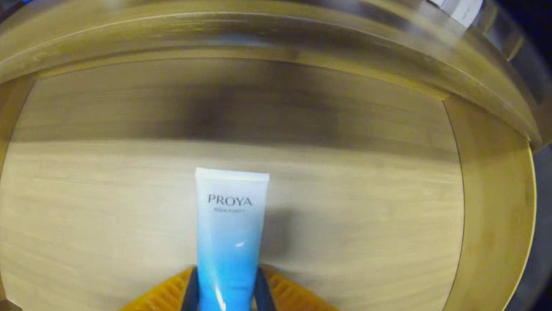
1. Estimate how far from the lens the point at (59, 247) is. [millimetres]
101
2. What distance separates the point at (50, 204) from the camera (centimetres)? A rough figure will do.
11
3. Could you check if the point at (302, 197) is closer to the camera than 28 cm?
Yes
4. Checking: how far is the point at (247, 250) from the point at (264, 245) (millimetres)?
29
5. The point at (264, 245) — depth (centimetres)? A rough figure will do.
14
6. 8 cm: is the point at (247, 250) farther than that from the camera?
Yes
